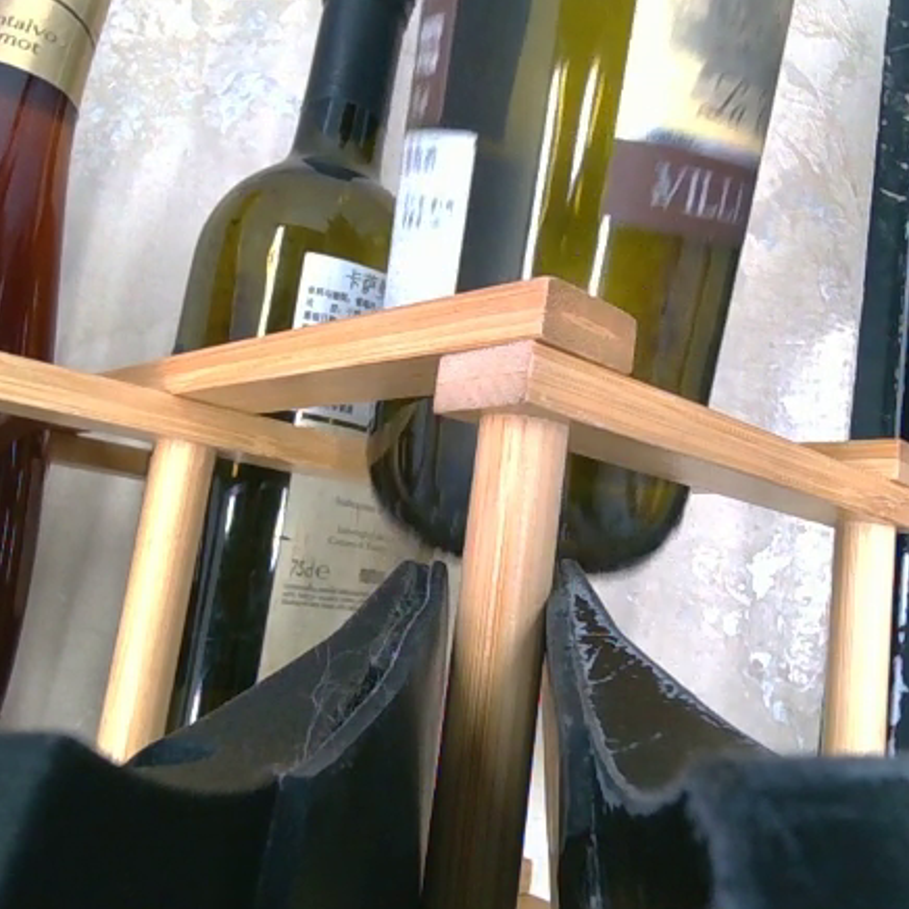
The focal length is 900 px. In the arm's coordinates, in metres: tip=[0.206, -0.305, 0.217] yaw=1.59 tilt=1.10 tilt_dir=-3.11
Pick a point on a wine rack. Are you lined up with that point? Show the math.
Wine rack: at (516, 351)
Spot straight below the gripper: (491, 583)
Offset right in the picture ≈ 0.005 m
Offset up in the picture ≈ 0.028 m
Picture right, in the arm's axes = (cos(yaw), sin(yaw)) = (cos(1.59), sin(1.59)) = (-0.019, 1.000)
Picture up, in the arm's axes = (-sin(yaw), cos(yaw)) = (-1.000, -0.019)
Move = offset right × picture right + offset up × picture up = 0.005 × (-0.019, 1.000) + 0.028 × (-1.000, -0.019) = (-0.028, 0.004) m
New position = tip + move = (0.206, -0.305) + (-0.028, 0.004) = (0.178, -0.301) m
Distance to move = √((-0.028)² + 0.004²) = 0.028 m
Lined up (within 0.02 m)? 0.028 ≥ 0.02, so no
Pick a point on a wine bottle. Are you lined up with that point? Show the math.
Wine bottle: at (301, 549)
Spot straight below the gripper: (491, 583)
Offset right in the picture ≈ -0.054 m
Offset up in the picture ≈ 0.016 m
Picture right, in the arm's axes = (cos(yaw), sin(yaw)) = (cos(1.59), sin(1.59)) = (-0.019, 1.000)
Picture up, in the arm's axes = (-sin(yaw), cos(yaw)) = (-1.000, -0.019)
Move = offset right × picture right + offset up × picture up = -0.054 × (-0.019, 1.000) + 0.016 × (-1.000, -0.019) = (-0.015, -0.054) m
New position = tip + move = (0.206, -0.305) + (-0.015, -0.054) = (0.191, -0.359) m
Distance to move = √((-0.015)² + (-0.054)²) = 0.056 m
Lined up (within 0.02 m)? 0.056 ≥ 0.02, so no
